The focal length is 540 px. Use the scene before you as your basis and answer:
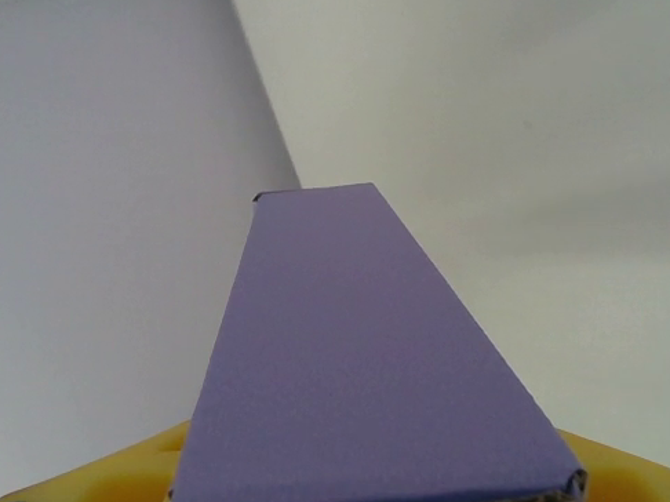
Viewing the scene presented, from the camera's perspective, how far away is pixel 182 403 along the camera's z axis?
74.1cm

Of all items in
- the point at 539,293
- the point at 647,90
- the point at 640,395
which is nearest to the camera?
the point at 647,90

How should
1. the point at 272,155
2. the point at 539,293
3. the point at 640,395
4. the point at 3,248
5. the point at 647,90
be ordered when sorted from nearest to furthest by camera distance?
1. the point at 647,90
2. the point at 640,395
3. the point at 539,293
4. the point at 3,248
5. the point at 272,155

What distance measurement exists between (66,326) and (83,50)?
0.356m

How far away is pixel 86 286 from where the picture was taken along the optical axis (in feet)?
2.307

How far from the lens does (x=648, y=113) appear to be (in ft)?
0.844

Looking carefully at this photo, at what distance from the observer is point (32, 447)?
680 mm

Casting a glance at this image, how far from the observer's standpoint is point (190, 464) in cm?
6.2

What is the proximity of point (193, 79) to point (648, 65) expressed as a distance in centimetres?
63.1

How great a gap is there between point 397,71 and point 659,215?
9.59 inches

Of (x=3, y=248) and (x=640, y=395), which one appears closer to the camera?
(x=640, y=395)

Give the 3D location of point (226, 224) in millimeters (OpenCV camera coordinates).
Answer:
(-151, -38, 766)

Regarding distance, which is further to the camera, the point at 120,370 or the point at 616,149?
the point at 120,370

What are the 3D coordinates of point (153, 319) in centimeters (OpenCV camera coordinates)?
(-24.1, 9.1, 73.0)

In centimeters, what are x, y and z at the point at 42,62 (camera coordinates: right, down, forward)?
(-37.0, -23.8, 68.8)

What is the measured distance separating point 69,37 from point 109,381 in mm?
446

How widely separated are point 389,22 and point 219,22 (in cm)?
42.6

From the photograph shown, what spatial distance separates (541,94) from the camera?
31.4 cm

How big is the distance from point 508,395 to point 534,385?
39.8 cm

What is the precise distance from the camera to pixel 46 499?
0.067m

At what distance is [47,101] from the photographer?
0.690m

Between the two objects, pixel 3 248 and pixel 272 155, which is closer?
pixel 3 248

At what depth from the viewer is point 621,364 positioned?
0.337 m
